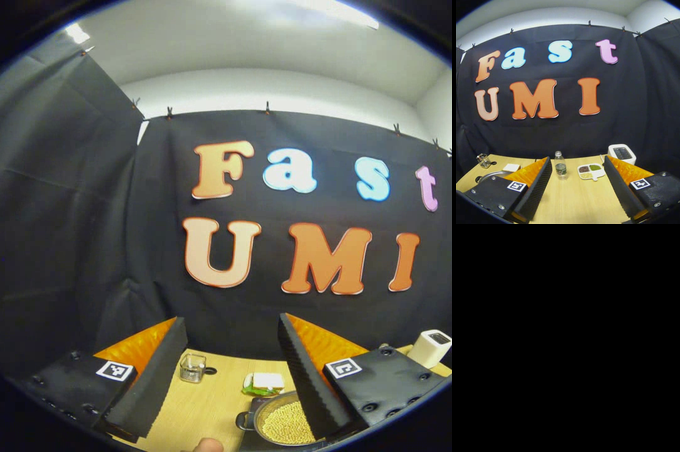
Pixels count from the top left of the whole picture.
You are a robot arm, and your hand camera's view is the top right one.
(1) Distance from camera to the point at (497, 157): does it exceed 29 centimetres? (yes/no)
Solution: Yes
(2) Is the white toaster at (622, 152) nearer to the camera than the point at (614, 120), or the other way round? Use a full sentence.
Solution: From the camera's viewpoint, the closer of the point at (614, 120) and the white toaster at (622, 152) is the white toaster at (622, 152).
(3) How far is the point at (614, 52) from me, looking through this camera? Tell me briefly.
Solution: The depth of the point at (614, 52) is 74 centimetres.
(4) How far is the point at (548, 66) from where the picture was taken? Use a full sentence.
Solution: The point at (548, 66) appears at a camera distance of 73 centimetres.
